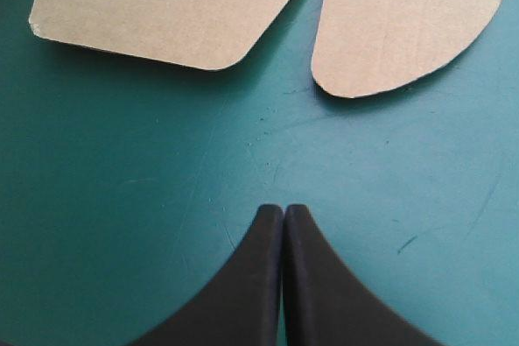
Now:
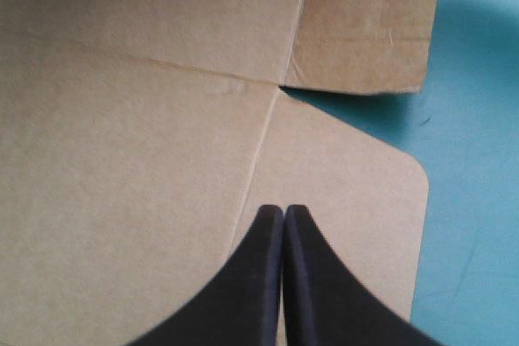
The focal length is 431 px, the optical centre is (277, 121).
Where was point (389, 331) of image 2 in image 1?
on the gripper
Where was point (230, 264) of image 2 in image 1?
on the gripper
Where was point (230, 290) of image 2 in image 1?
on the gripper
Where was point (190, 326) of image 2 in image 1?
on the gripper
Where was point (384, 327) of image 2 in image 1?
on the gripper
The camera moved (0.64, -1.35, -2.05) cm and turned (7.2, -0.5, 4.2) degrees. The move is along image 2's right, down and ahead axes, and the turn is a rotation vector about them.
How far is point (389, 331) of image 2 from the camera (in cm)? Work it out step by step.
In image 1: it moves with the camera, so can't triangulate
Depth ≈ 6.5 cm
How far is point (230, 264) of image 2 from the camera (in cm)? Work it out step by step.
In image 1: it moves with the camera, so can't triangulate
Depth ≈ 8.6 cm
